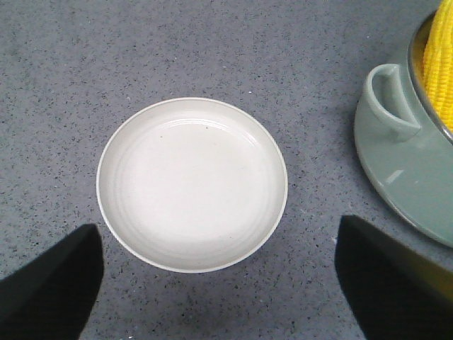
Operator: how wide is the white plate, more than 410 millimeters? Yes or no?
Robot: no
Operator: What is the distance between the camera and the white plate?
Robot: 377 millimeters
Operator: For this image, determine the depth of the corn.
Robot: 318 millimeters
